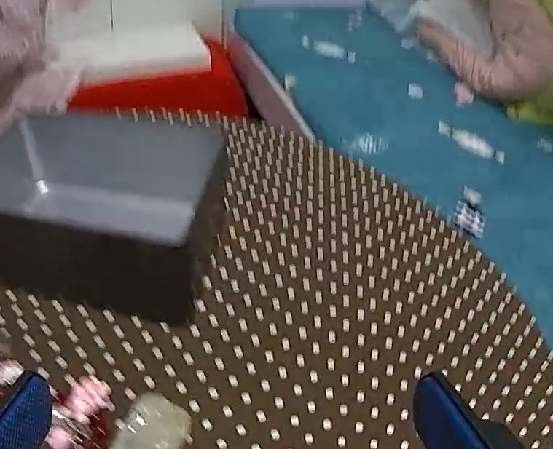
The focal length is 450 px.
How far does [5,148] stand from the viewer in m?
0.24

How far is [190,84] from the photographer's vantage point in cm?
122.0

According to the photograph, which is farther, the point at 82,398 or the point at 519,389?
the point at 519,389

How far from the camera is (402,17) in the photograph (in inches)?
56.36

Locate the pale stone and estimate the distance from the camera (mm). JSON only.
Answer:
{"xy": [153, 434], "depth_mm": 187}

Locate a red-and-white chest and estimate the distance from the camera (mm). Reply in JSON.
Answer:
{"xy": [159, 66], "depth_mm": 1192}

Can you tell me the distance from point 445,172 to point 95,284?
0.79 m

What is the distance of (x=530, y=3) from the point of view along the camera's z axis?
968 mm

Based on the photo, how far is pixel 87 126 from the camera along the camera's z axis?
26.0 centimetres

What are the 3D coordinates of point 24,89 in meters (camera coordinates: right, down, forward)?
(-0.672, -0.378, 1.043)

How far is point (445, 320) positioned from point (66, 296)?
0.732ft

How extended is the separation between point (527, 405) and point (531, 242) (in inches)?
24.80

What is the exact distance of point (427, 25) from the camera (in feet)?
4.23

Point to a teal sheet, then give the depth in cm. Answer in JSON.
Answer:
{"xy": [524, 212], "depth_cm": 80.9}

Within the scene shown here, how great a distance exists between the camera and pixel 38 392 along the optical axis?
0.315ft

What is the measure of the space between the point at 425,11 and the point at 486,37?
0.758 ft

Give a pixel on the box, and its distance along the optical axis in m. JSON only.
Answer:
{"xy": [102, 206], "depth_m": 0.292}

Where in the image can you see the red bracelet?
(64, 444)

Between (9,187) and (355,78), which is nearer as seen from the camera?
(9,187)

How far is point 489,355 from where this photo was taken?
0.793 ft

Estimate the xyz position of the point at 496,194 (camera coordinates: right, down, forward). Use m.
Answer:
(0.449, -0.065, 0.838)

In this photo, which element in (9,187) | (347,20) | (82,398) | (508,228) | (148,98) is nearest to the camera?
(82,398)
